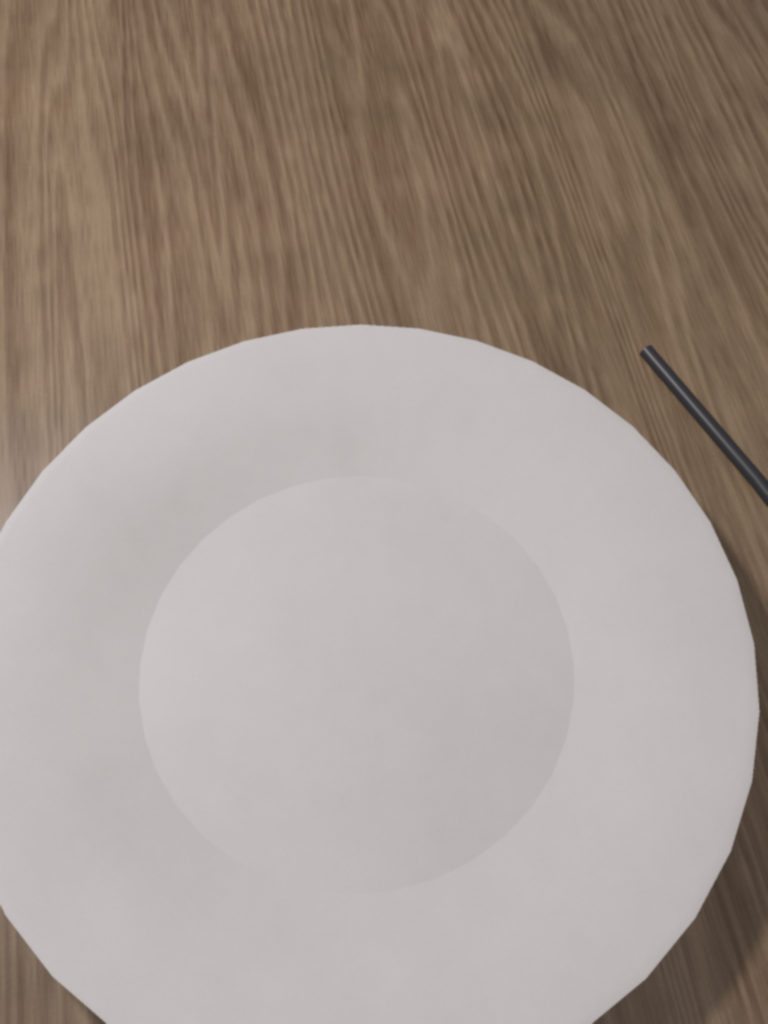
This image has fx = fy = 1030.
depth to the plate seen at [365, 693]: 32.5 centimetres.
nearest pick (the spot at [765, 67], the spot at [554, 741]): The spot at [554, 741].
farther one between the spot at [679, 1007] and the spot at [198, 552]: The spot at [198, 552].
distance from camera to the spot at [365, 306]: 40.2 centimetres.
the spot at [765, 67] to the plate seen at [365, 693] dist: 34.2 centimetres.
